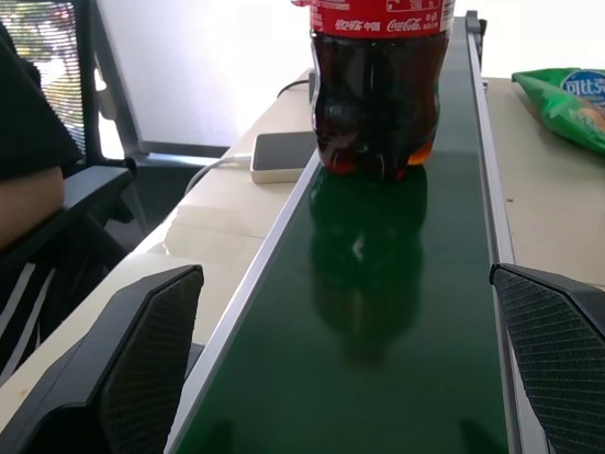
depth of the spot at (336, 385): 11.7 cm.
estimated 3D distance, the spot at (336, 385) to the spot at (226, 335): 3.9 cm.
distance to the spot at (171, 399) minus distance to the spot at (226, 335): -5.6 cm.
